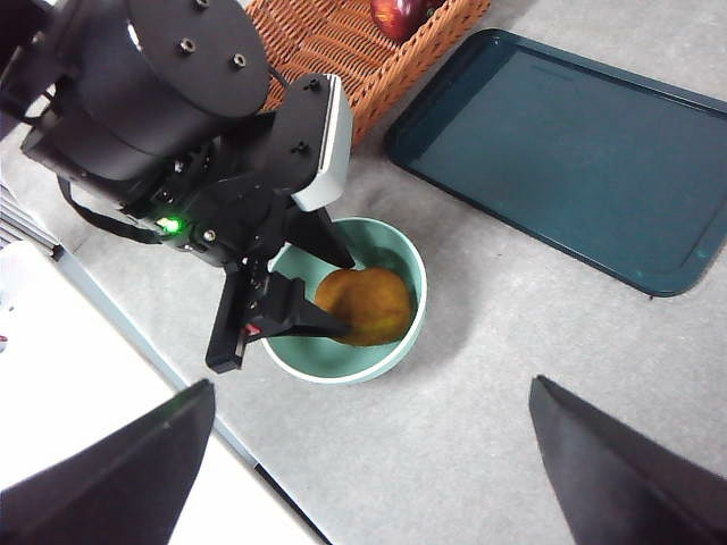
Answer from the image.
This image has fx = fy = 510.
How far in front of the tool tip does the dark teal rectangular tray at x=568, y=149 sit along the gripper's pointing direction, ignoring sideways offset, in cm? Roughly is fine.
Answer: 30
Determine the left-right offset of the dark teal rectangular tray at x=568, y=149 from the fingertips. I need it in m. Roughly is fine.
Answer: right 0.15
